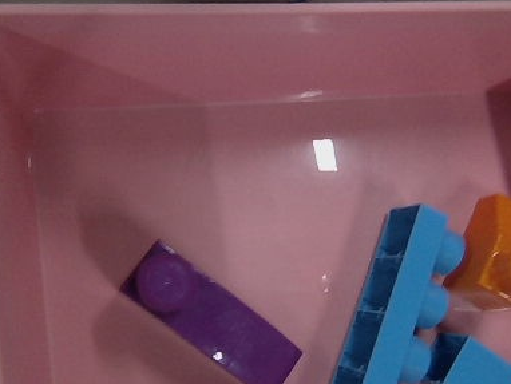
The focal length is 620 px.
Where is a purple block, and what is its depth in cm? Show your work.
Position in the image: (165, 282)
Edge pixels: (194, 345), (232, 295)
Size in the image = sqrt((232 - 194)^2 + (345 - 295)^2) = 63 px
Real size ≈ 3.0 cm
Depth = focal length * real size / size in the image = 620 * 3.0 / 63 = 29.5 cm
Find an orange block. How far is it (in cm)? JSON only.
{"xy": [507, 268], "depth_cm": 31.9}
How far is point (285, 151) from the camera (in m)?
0.361
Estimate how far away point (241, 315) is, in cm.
30.5
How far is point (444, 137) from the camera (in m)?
0.384
